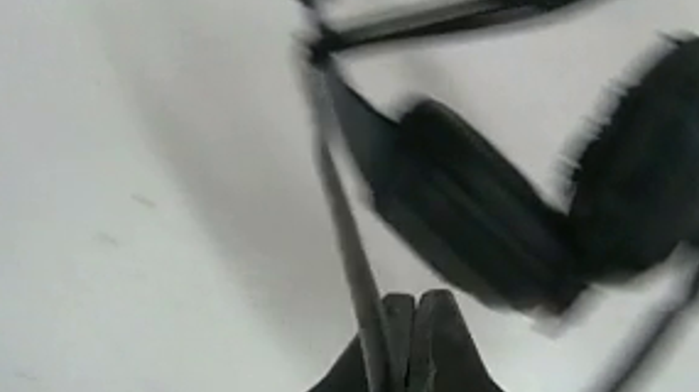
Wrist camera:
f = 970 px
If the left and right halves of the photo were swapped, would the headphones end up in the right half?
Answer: no
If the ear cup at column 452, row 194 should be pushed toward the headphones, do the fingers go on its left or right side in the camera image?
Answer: left
